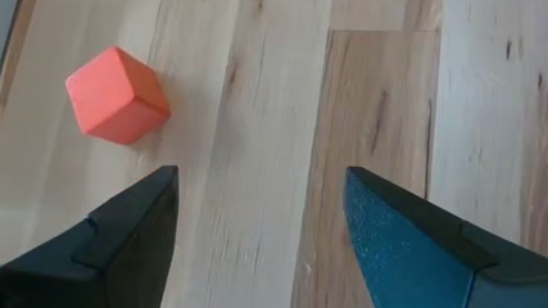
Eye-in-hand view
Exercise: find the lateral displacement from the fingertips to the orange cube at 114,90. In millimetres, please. Left 59mm.
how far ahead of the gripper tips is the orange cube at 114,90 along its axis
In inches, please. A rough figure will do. 3in.
